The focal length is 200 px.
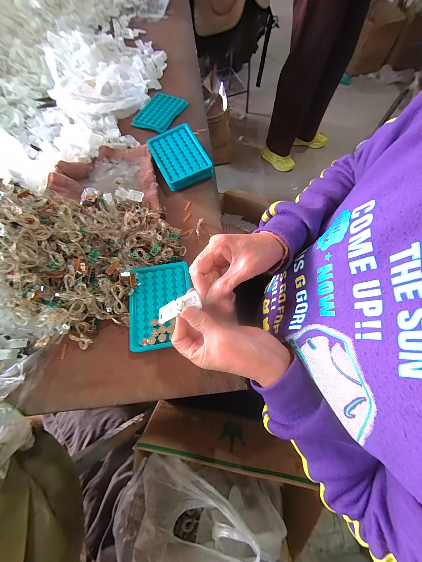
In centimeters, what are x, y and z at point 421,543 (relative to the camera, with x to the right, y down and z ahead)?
(15.3, 19.2, 13.8)

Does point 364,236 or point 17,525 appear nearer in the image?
point 364,236

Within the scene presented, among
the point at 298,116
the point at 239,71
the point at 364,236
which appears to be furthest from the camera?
the point at 239,71

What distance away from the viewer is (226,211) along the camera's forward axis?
1.254 meters

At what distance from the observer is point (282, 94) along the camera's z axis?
3.946ft

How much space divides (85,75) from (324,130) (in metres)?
1.599

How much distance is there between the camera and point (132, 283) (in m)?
0.323

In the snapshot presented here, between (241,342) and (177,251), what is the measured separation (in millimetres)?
220

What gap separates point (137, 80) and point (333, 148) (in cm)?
155.4

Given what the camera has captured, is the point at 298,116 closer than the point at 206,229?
No

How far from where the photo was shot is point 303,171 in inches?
55.45

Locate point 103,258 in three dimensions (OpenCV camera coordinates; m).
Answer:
(-0.166, -0.034, 0.322)

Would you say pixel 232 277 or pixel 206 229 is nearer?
pixel 232 277

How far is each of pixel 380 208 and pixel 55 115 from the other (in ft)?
2.248

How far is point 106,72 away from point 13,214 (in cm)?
47.6

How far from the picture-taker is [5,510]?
9.41 inches

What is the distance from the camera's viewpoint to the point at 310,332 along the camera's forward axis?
204mm

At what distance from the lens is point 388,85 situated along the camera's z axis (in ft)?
5.814

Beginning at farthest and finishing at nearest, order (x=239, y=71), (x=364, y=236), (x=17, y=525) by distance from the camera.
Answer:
1. (x=239, y=71)
2. (x=17, y=525)
3. (x=364, y=236)

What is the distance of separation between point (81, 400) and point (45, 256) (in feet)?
0.695

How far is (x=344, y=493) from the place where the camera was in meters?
0.194

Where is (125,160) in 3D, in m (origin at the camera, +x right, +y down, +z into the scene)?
(-0.187, -0.262, 0.462)

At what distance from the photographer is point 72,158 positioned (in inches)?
16.51
